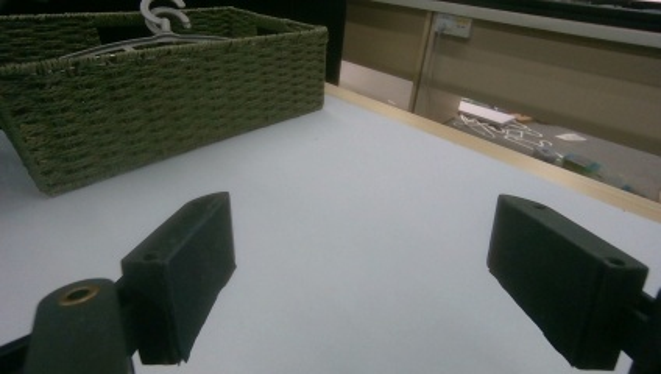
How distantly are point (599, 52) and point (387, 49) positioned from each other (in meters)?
0.986

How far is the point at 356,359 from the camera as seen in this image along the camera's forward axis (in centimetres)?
21.0

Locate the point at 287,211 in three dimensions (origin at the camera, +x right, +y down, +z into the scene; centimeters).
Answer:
(-4.0, 2.3, 32.7)

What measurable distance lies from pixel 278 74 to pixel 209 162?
15.8 cm

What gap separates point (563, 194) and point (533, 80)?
135.0cm

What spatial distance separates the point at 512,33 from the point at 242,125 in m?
1.475

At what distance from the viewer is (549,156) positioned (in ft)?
6.094

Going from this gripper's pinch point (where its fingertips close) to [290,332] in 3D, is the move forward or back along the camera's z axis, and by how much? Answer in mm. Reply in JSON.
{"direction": "forward", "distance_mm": 110}

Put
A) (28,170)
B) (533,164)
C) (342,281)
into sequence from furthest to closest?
1. (533,164)
2. (28,170)
3. (342,281)

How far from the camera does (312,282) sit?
0.845 feet

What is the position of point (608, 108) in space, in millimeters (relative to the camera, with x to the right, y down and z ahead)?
(1109, -313, 1337)

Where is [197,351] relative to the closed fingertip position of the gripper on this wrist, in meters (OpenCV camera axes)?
(-0.091, 0.095, 0.096)

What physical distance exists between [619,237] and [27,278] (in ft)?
1.646

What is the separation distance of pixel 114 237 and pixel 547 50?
167.0 centimetres

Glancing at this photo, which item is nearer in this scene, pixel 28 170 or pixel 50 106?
pixel 50 106

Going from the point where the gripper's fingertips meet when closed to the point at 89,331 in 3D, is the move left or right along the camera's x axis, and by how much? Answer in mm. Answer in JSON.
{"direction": "left", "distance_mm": 45}

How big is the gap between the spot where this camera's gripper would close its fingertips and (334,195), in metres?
0.240

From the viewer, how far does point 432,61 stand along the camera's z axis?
1765 millimetres

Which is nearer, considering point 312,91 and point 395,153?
point 395,153

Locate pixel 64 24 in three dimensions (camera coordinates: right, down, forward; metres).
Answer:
(-0.374, -0.230, 0.475)

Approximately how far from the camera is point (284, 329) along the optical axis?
0.224 m

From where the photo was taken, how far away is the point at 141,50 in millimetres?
327

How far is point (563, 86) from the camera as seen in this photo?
55.56 inches

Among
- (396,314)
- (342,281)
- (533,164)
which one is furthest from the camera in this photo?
(533,164)

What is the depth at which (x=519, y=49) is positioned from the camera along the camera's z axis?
1.462 m

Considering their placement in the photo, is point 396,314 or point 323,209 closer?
point 396,314

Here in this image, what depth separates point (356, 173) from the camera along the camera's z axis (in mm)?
392
